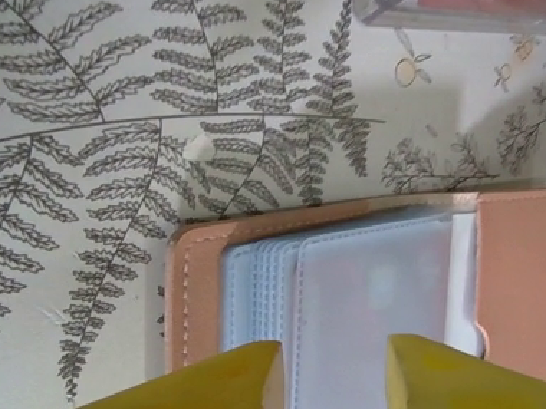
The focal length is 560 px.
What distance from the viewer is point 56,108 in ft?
0.341

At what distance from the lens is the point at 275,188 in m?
0.136

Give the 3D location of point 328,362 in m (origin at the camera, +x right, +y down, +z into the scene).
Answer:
(0.013, 0.037, 0.135)

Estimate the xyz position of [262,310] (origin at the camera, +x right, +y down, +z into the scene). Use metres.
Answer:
(-0.002, 0.023, 0.125)

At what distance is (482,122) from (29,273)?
0.142m

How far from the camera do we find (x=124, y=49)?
109 mm

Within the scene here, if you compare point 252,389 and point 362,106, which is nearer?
point 252,389

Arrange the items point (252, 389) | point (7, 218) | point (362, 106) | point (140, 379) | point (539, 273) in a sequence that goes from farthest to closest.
point (539, 273) → point (362, 106) → point (140, 379) → point (7, 218) → point (252, 389)

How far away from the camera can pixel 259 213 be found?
0.440 feet

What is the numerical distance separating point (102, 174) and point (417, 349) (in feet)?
0.219

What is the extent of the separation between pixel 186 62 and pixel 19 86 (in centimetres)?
3.2

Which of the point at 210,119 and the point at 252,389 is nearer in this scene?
the point at 252,389

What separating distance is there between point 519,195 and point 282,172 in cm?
8.7

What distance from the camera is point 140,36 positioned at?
0.110 metres

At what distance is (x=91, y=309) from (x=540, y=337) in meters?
0.151

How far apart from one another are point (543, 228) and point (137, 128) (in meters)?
0.139

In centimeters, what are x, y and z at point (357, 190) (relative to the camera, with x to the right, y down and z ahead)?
(2.3, -0.4, 15.2)

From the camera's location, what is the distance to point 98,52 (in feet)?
0.349

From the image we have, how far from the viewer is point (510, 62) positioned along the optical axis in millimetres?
185

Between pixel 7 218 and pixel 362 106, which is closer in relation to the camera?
pixel 7 218

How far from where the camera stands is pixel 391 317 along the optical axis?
147mm

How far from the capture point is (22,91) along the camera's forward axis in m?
0.100

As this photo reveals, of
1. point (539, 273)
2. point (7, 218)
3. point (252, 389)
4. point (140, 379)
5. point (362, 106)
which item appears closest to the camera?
point (252, 389)
